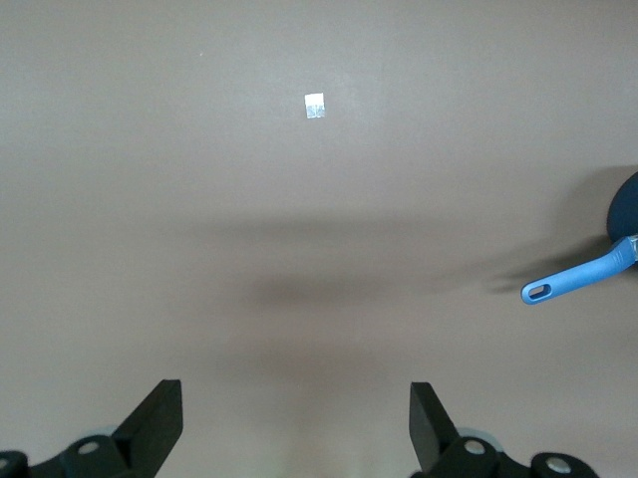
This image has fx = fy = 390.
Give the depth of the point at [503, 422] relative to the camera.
approximately 25.1 inches
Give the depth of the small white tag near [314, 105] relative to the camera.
approximately 20.3 inches
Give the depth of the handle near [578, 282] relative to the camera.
approximately 18.9 inches
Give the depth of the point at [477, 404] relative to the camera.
approximately 24.8 inches
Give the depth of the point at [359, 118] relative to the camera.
approximately 20.5 inches
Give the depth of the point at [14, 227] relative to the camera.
approximately 22.0 inches
